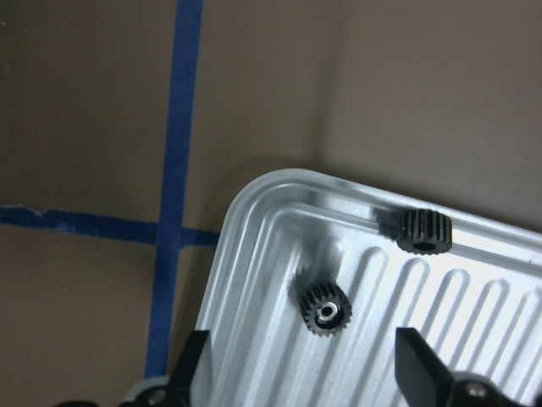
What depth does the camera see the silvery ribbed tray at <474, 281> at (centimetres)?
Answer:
18.3 centimetres
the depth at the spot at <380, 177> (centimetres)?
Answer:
17.2 centimetres
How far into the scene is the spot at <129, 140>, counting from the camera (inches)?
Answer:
6.4 inches
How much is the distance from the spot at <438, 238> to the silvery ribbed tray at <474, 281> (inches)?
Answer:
1.8 inches
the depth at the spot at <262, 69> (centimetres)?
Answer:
15.9 centimetres
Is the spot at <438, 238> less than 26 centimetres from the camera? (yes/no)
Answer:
Yes
